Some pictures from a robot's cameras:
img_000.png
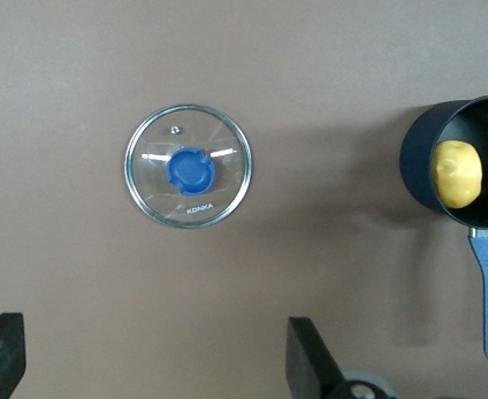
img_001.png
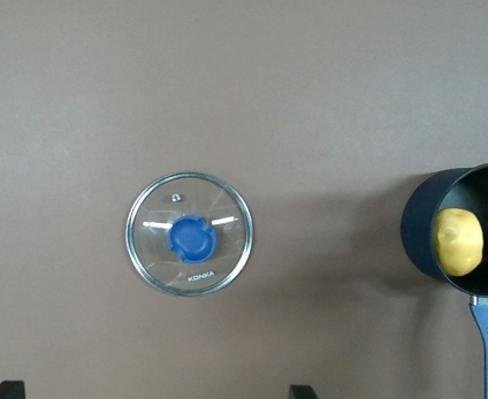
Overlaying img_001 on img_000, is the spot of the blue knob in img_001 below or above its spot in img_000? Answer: Below.
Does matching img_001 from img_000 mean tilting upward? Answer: Yes.
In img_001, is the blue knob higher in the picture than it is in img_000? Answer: No.
